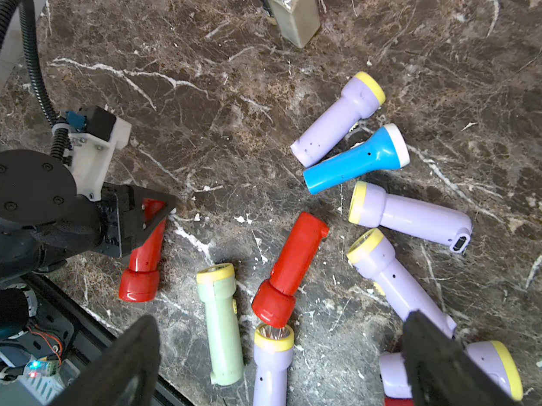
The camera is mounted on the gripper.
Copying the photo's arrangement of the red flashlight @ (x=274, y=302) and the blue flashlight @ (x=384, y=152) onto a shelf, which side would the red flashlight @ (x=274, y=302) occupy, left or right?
Left.
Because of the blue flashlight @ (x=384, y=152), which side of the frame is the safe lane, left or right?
Left.
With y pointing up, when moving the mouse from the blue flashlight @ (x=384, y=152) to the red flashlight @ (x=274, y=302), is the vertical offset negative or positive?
Negative.
